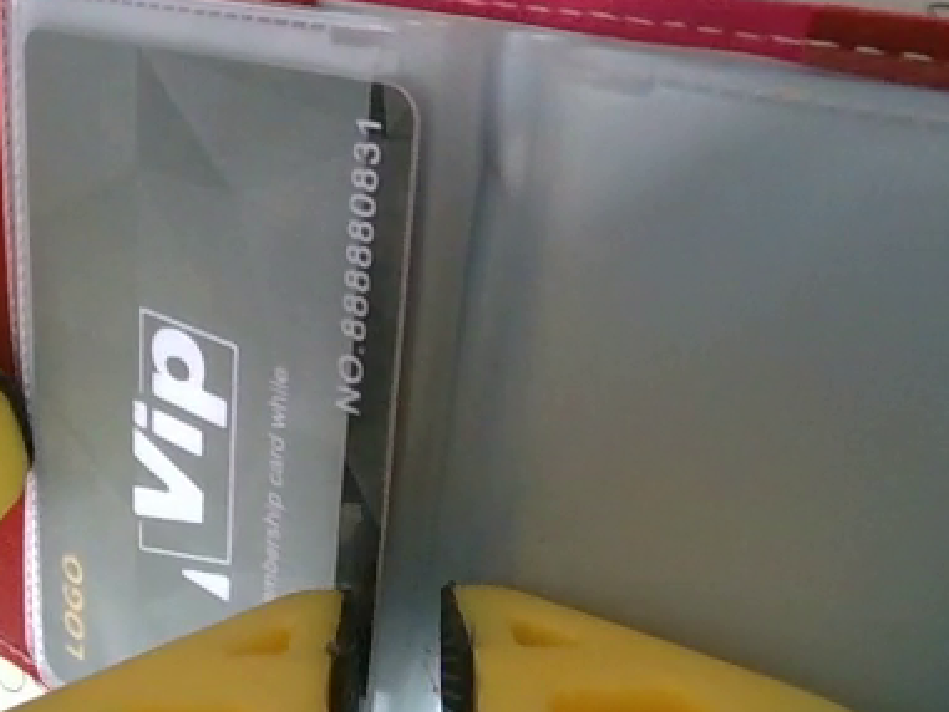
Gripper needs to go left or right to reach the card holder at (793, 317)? right
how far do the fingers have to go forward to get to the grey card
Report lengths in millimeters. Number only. 19
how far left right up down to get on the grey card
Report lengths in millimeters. 18 left and 36 up
